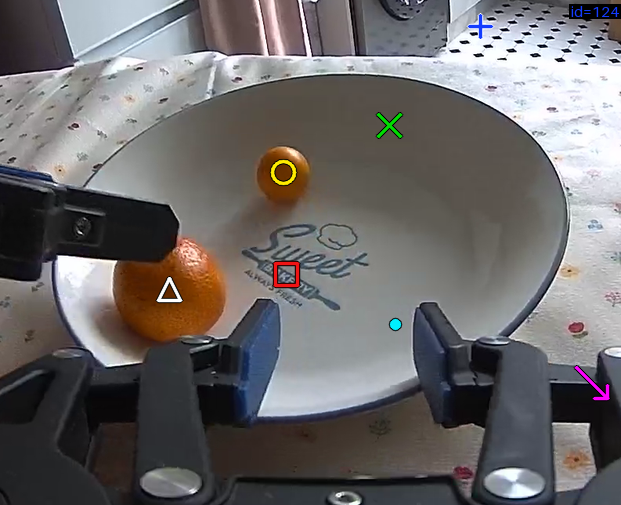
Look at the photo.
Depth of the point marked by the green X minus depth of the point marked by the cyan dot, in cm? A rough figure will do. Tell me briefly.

7 centimeters.

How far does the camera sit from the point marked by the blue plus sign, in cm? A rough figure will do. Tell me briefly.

I'd estimate 221 centimeters.

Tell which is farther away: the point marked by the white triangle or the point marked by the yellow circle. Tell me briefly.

The point marked by the yellow circle is deeper.

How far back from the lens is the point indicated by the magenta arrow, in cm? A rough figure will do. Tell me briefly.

About 8 centimeters from the camera.

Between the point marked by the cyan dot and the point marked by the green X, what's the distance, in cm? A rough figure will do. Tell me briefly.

I get 11 centimeters.

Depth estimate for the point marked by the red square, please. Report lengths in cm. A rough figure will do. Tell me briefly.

Roughly 24 centimeters.

